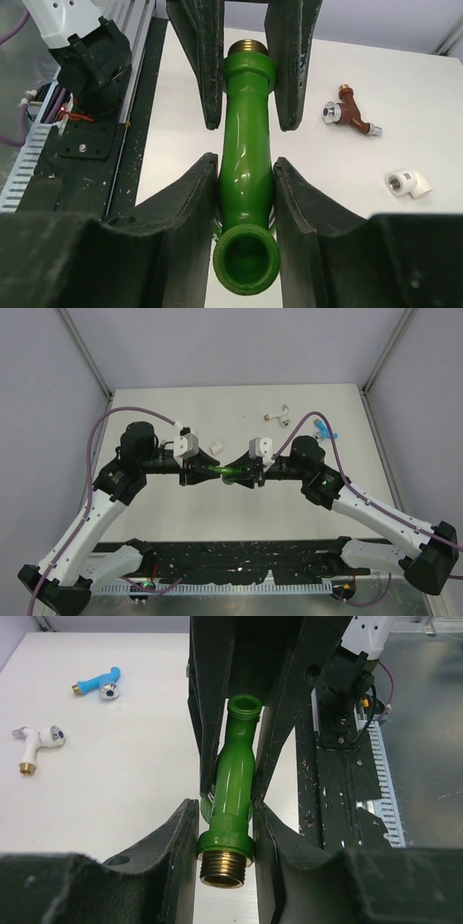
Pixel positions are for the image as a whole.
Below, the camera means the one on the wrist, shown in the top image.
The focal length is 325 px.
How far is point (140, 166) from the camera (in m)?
0.47
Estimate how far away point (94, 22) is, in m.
0.39
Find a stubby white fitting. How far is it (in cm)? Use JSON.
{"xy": [407, 182], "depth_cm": 49.0}
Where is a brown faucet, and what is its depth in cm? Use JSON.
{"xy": [354, 112], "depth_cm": 56.6}
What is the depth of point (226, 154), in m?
0.13
